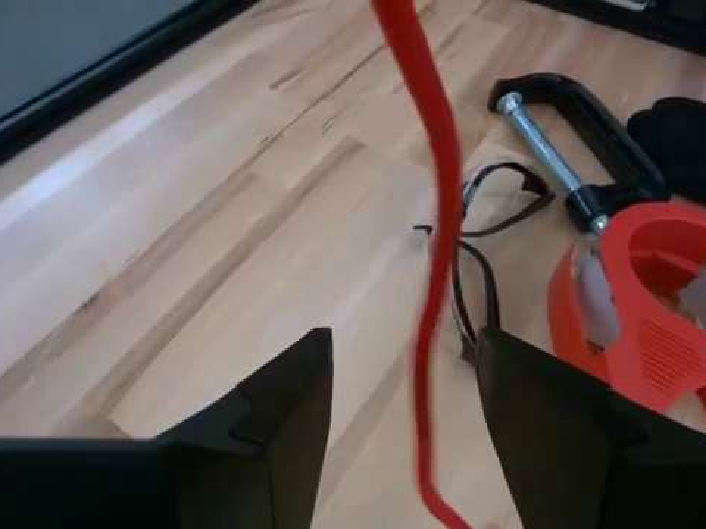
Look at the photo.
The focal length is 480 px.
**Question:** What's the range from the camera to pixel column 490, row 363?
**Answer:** Approximately 9 centimeters.

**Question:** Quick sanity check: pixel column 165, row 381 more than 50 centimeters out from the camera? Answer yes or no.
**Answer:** no

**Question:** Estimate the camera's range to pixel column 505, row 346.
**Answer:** Around 9 centimeters.

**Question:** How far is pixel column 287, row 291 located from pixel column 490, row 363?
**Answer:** The distance is about 20 centimeters.

